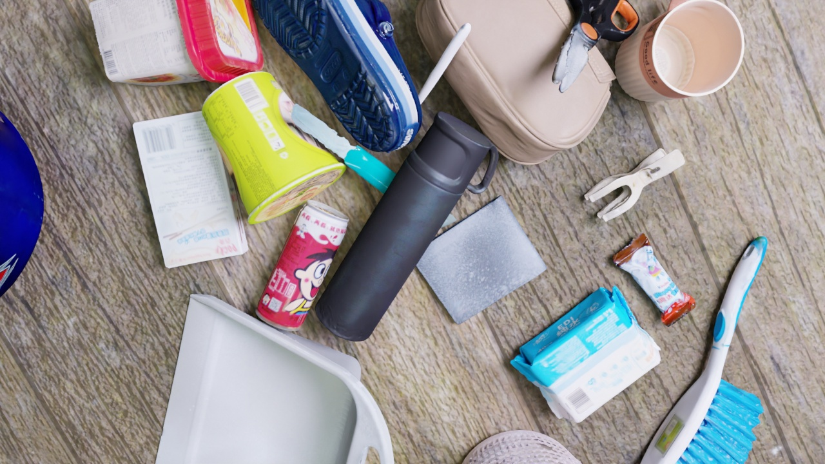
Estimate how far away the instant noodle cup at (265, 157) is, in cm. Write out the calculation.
Edges: (238, 76), (302, 203)
True span across the line of sight ≈ 14.3 cm
Span in the image = √((302 - 238)² + (203 - 76)²) = 142 px
Focal length ≈ 590 px
Distance from the camera = focal length · true span / span in the image = 590 · 14.3 / 142 = 59.4 cm
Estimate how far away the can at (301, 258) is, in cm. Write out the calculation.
Edges: (330, 206), (273, 326)
True span across the line of sight ≈ 14.2 cm
Span in the image = √((330 - 273)² + (326 - 206)²) = 133 px
Distance from the camera = focal length · true span / span in the image = 590 · 14.2 / 133 = 63.0 cm
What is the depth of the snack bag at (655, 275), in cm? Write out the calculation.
Edges: (626, 245), (681, 318)
True span across the line of sight ≈ 10.0 cm
Span in the image = √((681 - 626)² + (318 - 245)²) = 91 px
Distance from the camera = focal length · true span / span in the image = 590 · 10.0 / 91 = 64.8 cm
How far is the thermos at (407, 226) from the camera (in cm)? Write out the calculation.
Edges: (476, 130), (334, 335)
True span across the line of sight ≈ 25.0 cm
Span in the image = √((476 - 334)² + (335 - 130)²) = 249 px
Distance from the camera = focal length · true span / span in the image = 590 · 25.0 / 249 = 59.2 cm
